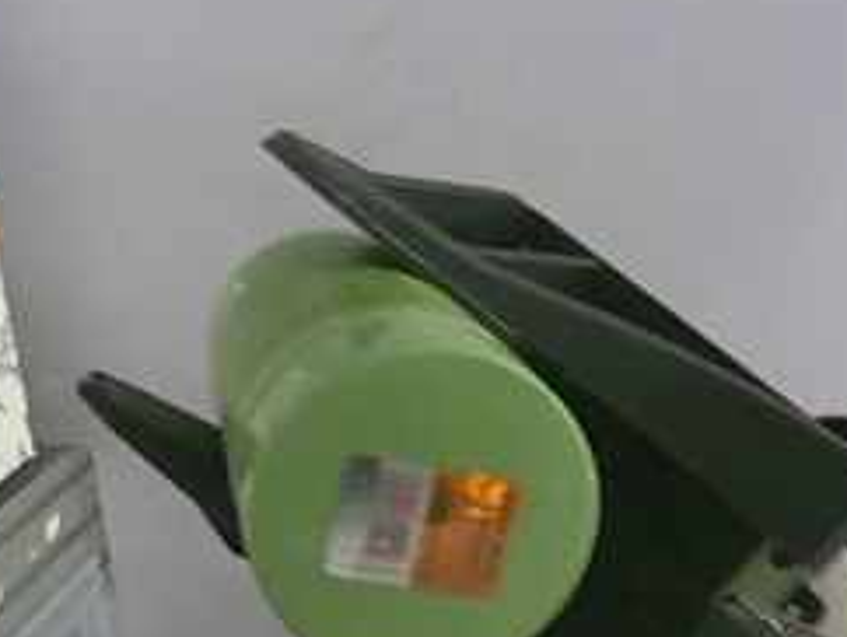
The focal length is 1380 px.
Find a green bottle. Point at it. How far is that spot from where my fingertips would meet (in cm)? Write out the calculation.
Where the fingertips would meet: pixel (299, 630), depth: about 14.9 cm
Green bottle: pixel (414, 477), depth: about 18.7 cm
Forward = object depth - fingertip depth = 18.7 - 14.9 = 3.8 cm
Right of the fingertips: about 1.5 cm
Down from the fingertips: about -1.6 cm
Total distance = sqrt(forward^2 + right^2 + down^2) = sqrt(3.8^2 + 1.5^2 + (-1.6)^2) = 4.4 cm
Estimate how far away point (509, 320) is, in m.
0.24
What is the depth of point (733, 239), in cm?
64.2
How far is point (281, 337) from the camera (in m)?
0.21
